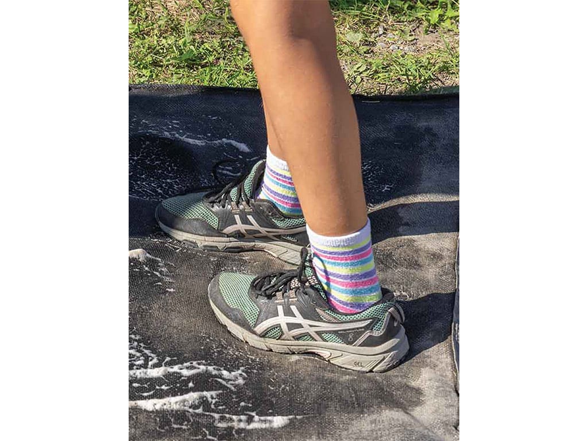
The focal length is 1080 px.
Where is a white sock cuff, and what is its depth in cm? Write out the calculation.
Pixel: (340, 239)
Endpoints: (309, 240), (371, 234)
Span in pixels = √((371 − 309)² + (240 − 234)²) = 62 px
Real span ≈ 7.8 cm
Depth = focal length × real span ÷ span in pixels = 1080 × 7.8 ÷ 62 = 135.9 cm
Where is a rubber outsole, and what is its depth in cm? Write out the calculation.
Pixel: (326, 348)
Endpoints: (219, 321), (400, 360)
Span in pixels = √((400 − 219)² + (360 − 321)²) = 185 px
Real span ≈ 24.8 cm
Depth = focal length × real span ÷ span in pixels = 1080 × 24.8 ÷ 185 = 144.8 cm
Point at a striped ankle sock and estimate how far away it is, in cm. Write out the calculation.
Pixel: (346, 269)
Endpoints: (308, 225), (363, 310)
Span in pixels = √((363 − 308)² + (310 − 225)²) = 101 px
Real span ≈ 13.1 cm
Depth = focal length × real span ÷ span in pixels = 1080 × 13.1 ÷ 101 = 140.1 cm
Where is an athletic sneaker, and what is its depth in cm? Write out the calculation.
Pixel: (309, 318)
Endpoints: (208, 290), (407, 347)
Span in pixels = √((407 − 208)² + (347 − 290)²) = 207 px
Real span ≈ 27.7 cm
Depth = focal length × real span ÷ span in pixels = 1080 × 27.7 ÷ 207 = 144.5 cm
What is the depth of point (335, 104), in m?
1.279
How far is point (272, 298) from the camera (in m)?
1.460
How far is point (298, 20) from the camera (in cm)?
123.7
